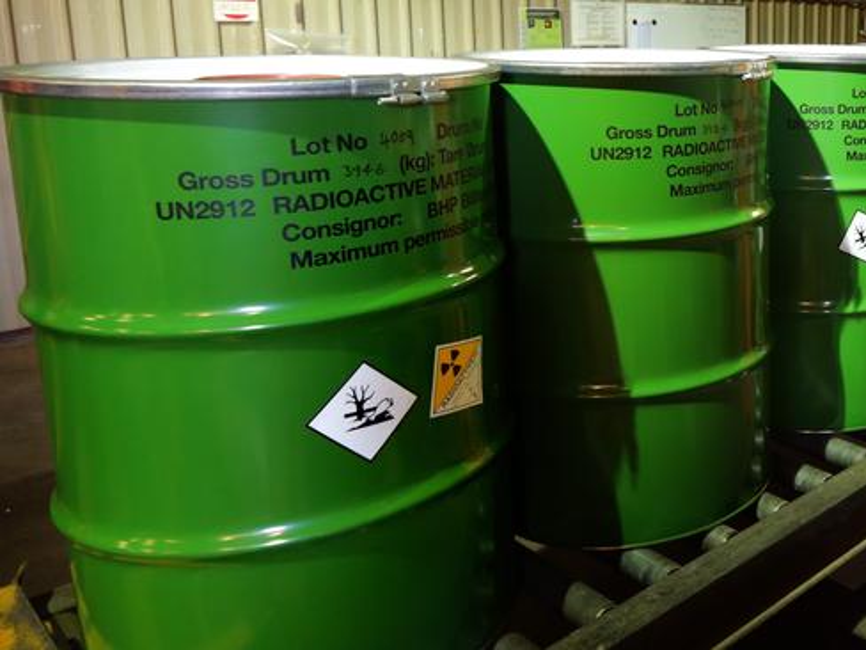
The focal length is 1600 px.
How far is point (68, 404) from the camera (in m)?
2.11
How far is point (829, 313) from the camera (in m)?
3.02
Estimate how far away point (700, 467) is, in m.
2.62
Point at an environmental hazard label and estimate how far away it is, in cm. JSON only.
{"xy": [364, 412], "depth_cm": 210.6}
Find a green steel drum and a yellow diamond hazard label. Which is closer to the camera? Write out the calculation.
Green steel drum: at (634, 288), depth: about 246.9 cm
Yellow diamond hazard label: at (456, 377), depth: about 222.8 cm
Compare the depths: 222.8 < 246.9
Closer to the camera: yellow diamond hazard label
